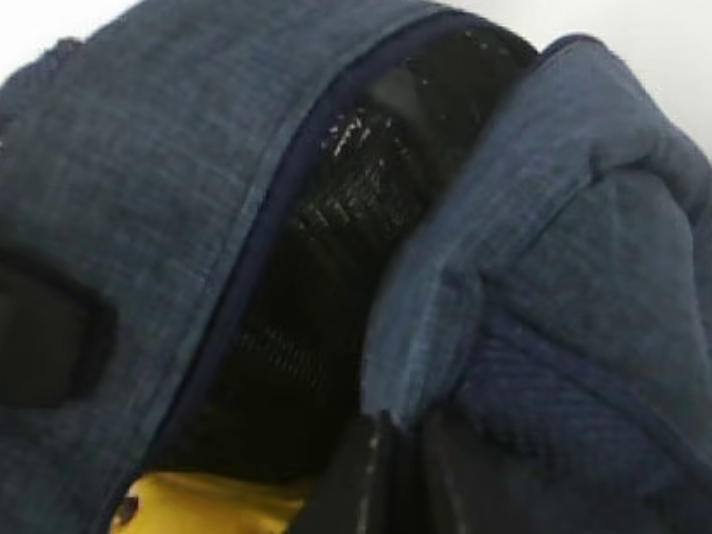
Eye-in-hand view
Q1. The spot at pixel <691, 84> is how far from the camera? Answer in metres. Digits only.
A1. 0.361

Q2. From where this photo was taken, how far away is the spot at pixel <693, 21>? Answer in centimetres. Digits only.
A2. 37.4

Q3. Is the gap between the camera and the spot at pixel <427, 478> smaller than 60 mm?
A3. No.

